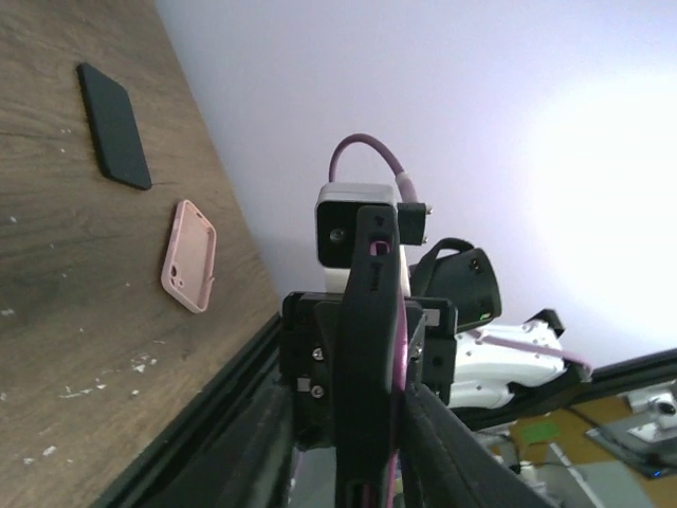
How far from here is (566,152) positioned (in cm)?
69.4

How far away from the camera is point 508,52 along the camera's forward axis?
68.0 centimetres

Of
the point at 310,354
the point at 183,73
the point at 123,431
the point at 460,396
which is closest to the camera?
the point at 310,354

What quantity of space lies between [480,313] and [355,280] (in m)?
0.238

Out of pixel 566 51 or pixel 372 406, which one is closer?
pixel 372 406

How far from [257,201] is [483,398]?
0.531 meters

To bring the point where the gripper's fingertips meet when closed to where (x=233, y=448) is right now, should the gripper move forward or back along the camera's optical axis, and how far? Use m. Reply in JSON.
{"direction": "back", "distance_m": 0.031}

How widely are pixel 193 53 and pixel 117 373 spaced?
24.88 inches

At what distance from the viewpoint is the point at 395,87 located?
725 millimetres

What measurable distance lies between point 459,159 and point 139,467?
25.19 inches

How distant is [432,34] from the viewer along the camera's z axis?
0.698 metres

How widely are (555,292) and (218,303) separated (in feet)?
1.929

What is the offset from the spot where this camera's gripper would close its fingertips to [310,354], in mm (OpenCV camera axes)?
(-19, 20, 140)

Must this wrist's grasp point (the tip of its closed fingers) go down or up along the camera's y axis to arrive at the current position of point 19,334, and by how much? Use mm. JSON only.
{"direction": "down", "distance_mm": 22}

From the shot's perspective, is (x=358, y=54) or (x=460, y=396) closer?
(x=460, y=396)

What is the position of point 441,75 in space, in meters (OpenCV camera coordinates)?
(0.170, -0.312, 0.707)

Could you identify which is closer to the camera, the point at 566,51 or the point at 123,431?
the point at 123,431

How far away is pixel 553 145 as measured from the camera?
69.5 cm

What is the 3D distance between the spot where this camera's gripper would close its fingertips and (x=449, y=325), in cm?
15.6

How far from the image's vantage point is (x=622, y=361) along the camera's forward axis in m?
0.758

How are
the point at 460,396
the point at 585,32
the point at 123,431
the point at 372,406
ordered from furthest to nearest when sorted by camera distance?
the point at 585,32, the point at 460,396, the point at 123,431, the point at 372,406

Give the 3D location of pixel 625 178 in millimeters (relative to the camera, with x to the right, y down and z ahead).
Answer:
(473, -133, 686)

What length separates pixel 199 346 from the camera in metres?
0.504

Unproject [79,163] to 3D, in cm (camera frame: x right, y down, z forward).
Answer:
(-26.8, -9.6, 41.9)

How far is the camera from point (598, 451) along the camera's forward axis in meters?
0.814

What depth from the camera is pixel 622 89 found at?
658mm

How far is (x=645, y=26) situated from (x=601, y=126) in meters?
0.153
